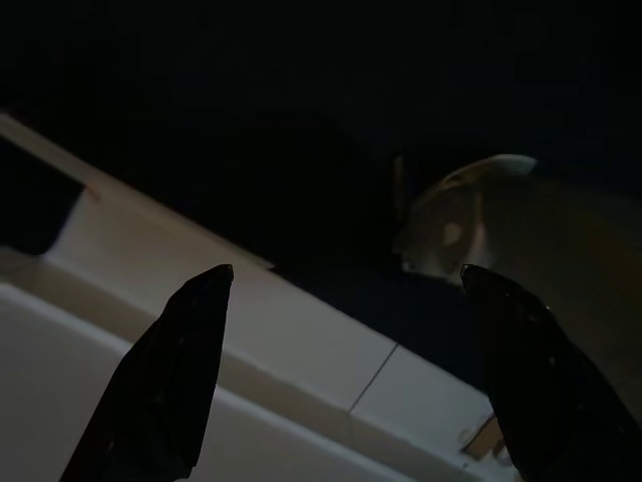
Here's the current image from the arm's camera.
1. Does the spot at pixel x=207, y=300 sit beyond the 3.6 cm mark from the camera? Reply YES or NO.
YES.
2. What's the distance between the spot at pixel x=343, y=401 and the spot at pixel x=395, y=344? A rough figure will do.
14 cm.
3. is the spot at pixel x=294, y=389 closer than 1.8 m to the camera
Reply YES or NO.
YES.
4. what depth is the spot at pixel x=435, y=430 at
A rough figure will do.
80 cm.
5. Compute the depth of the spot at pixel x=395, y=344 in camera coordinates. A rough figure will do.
73 cm.
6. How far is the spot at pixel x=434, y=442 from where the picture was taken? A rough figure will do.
81 cm.
